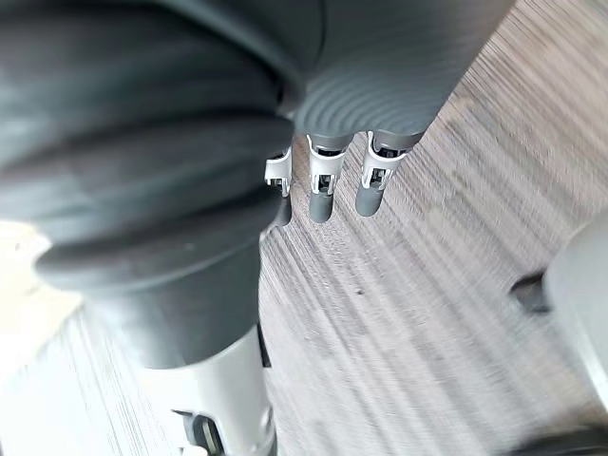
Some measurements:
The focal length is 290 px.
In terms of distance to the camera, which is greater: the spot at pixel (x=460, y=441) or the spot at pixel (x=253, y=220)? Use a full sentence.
Of the two, the spot at pixel (x=460, y=441) and the spot at pixel (x=253, y=220), the farther is the spot at pixel (x=460, y=441).

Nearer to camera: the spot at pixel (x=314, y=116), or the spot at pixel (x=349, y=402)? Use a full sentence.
In the depth comparison of the spot at pixel (x=314, y=116) and the spot at pixel (x=349, y=402), the closer one is the spot at pixel (x=314, y=116).

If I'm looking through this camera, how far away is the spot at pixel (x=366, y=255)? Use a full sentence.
The spot at pixel (x=366, y=255) sits 59.5 centimetres from the camera.

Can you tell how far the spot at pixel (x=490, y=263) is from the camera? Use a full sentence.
Looking through the camera, the spot at pixel (x=490, y=263) is about 49.5 centimetres away.

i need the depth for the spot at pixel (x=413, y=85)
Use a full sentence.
The camera sees the spot at pixel (x=413, y=85) at a depth of 7.8 centimetres.

